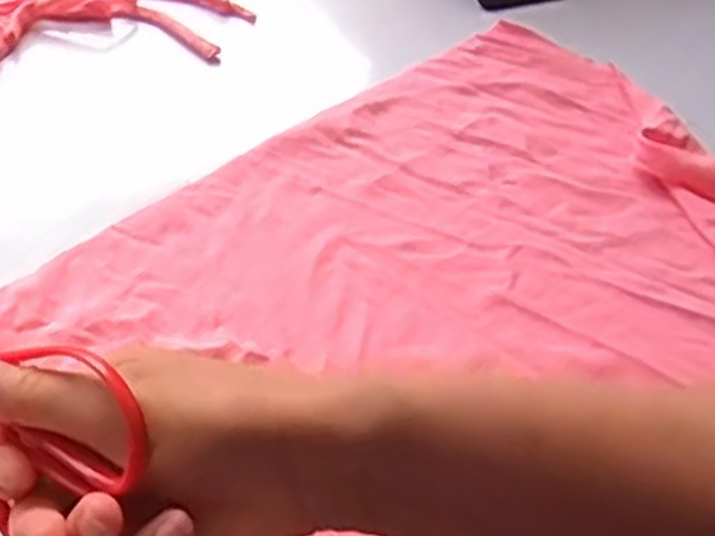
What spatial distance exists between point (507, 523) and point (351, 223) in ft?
0.67

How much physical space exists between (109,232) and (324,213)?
11.4cm

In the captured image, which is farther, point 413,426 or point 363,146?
point 363,146

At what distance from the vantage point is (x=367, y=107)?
0.53m

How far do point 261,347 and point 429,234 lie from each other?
0.12 metres

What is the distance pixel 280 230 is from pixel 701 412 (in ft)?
0.76

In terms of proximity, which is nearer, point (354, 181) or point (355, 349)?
point (355, 349)

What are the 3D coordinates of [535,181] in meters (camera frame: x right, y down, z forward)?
(0.100, -0.049, 0.506)

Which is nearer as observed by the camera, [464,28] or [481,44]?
[481,44]

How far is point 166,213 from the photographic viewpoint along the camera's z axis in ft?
1.44

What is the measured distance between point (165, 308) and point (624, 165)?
28.8cm

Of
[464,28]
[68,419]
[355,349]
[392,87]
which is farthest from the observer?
[464,28]

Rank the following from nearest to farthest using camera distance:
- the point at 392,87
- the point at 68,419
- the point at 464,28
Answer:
the point at 68,419 → the point at 392,87 → the point at 464,28

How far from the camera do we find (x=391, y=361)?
0.39 m

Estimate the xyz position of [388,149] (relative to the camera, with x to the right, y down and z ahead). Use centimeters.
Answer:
(1.7, -6.8, 50.2)

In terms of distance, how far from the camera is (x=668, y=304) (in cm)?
45.2

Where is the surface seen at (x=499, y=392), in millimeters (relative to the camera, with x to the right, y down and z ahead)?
(44, 39, 281)

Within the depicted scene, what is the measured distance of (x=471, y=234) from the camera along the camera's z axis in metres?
0.46

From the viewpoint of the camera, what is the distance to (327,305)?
411 millimetres

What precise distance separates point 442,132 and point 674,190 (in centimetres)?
13.5

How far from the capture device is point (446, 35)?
2.261ft

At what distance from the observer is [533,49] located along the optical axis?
606mm

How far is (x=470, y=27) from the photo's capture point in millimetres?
663
